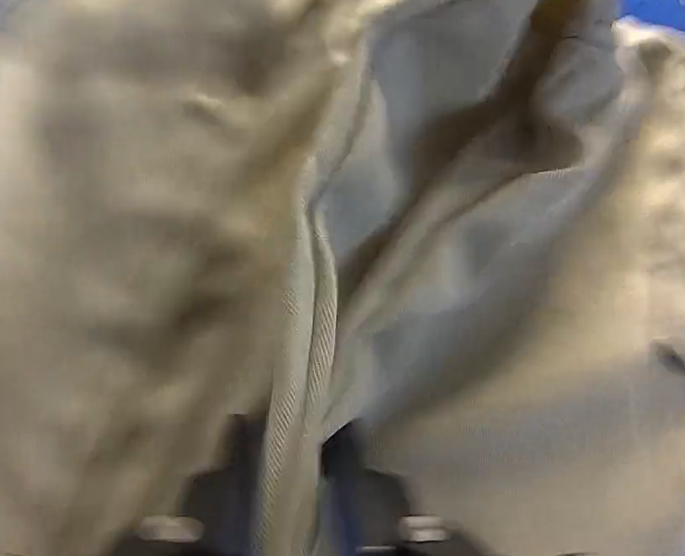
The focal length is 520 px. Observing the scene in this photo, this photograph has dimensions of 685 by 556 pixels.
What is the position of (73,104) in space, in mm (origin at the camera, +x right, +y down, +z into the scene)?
(-84, -57, 142)

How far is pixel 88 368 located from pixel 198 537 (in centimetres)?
7.7

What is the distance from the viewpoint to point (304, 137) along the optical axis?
15.9 cm

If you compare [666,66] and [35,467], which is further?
[666,66]

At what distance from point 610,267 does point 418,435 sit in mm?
84

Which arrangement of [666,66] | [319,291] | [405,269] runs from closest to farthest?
[319,291] → [405,269] → [666,66]

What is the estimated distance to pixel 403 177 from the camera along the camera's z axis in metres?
0.138

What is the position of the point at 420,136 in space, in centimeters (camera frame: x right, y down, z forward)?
(2.3, -4.0, 14.2)

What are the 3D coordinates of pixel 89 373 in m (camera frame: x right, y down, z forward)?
(-0.070, 0.027, 0.129)

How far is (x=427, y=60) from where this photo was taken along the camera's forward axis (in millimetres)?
131

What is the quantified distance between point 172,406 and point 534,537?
10.5cm

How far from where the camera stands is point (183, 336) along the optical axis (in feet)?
0.448

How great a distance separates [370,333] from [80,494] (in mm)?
88

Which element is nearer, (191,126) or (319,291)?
(319,291)

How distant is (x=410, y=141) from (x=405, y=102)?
0.011m

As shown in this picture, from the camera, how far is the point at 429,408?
5.29 inches

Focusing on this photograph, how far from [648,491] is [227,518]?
12.5 cm

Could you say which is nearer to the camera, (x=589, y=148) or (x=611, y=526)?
(x=611, y=526)

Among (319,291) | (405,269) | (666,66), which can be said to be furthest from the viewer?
(666,66)

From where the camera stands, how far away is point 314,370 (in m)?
0.101

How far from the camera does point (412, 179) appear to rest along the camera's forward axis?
0.462 ft

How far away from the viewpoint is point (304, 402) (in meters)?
0.097

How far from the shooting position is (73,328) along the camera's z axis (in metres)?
0.132
